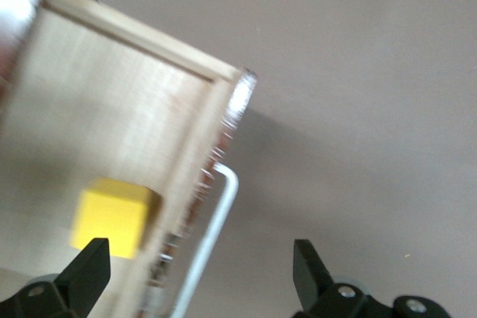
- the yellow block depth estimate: 0.234 meters.
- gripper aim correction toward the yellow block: Left 0.069 meters; up 0.002 meters.
